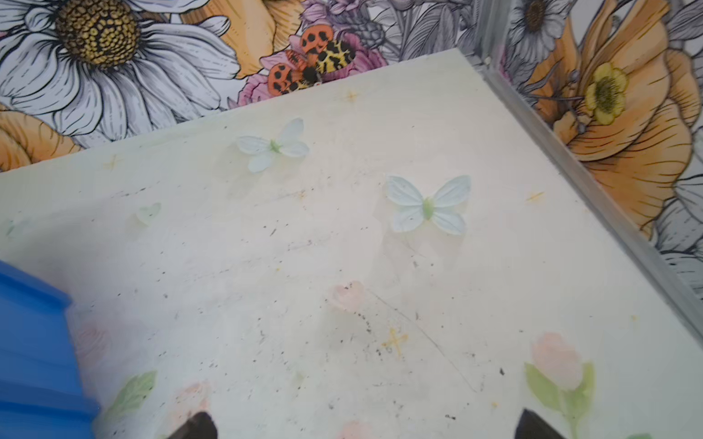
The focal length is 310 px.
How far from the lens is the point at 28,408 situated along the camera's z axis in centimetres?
22.0

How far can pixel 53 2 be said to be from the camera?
0.408 meters

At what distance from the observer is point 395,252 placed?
1.085 feet

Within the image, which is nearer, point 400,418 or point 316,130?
point 400,418

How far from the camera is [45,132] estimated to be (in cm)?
50.7

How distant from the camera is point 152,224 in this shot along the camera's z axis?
0.402m

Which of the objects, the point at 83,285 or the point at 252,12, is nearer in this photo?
the point at 83,285

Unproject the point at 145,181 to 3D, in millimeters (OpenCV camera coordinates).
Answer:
(-290, -47, 450)

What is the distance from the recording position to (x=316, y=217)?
0.373 metres

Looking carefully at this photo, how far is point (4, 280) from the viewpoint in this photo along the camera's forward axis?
290mm

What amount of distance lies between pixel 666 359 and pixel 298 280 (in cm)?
34.1

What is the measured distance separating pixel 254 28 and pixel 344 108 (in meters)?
0.163

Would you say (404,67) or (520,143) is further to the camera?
(404,67)

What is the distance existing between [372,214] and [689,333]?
311 millimetres

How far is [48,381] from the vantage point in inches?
10.16

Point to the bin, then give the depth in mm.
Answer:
(7, 343), 249 mm

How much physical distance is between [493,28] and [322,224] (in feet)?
1.426

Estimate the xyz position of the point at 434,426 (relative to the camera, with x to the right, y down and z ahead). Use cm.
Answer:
(6.8, 16.0, 23.4)
